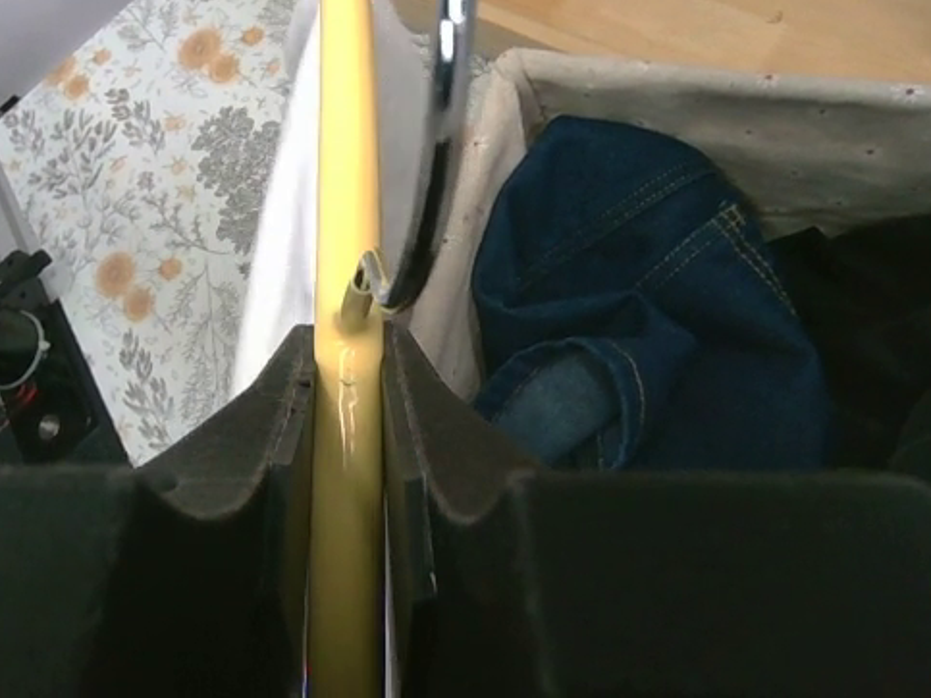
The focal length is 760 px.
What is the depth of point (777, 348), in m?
0.32
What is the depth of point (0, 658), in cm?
2.9
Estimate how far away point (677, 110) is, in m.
0.34
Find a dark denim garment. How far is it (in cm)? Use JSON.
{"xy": [648, 346], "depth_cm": 31.5}
